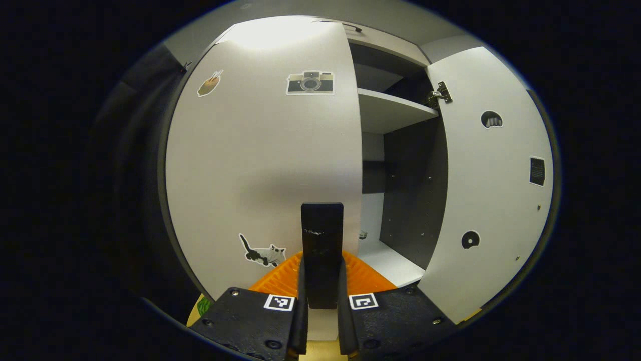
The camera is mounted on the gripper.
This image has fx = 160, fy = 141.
Tell me how far into the scene the spot at [257, 156] sits, measured from the camera.
Answer:
Looks like 5.3 inches.
Let me know the depth of the spot at [326, 103].
Answer:
Depth: 5.3 inches.
Given the spot at [226, 275] and the spot at [367, 205], return the one farther from the camera.
Answer:
The spot at [367, 205] is deeper.
i need the depth for the spot at [240, 88]
Answer:
5.0 inches, roughly.
